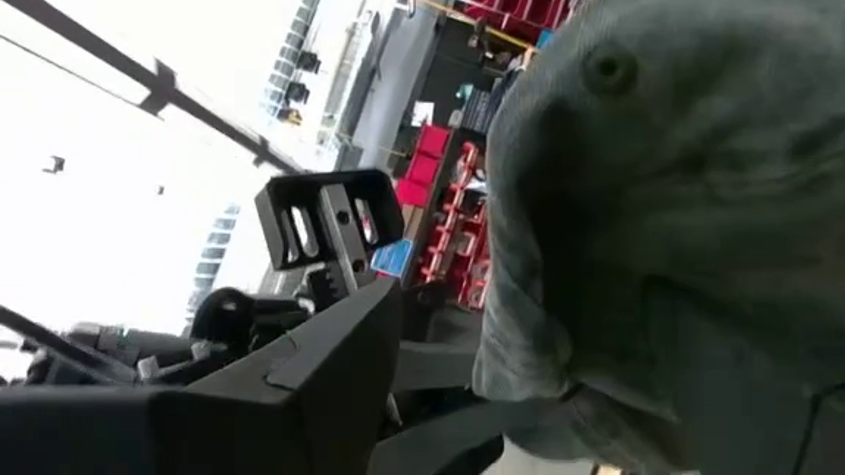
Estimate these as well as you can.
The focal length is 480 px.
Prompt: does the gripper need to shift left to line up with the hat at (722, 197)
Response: No.

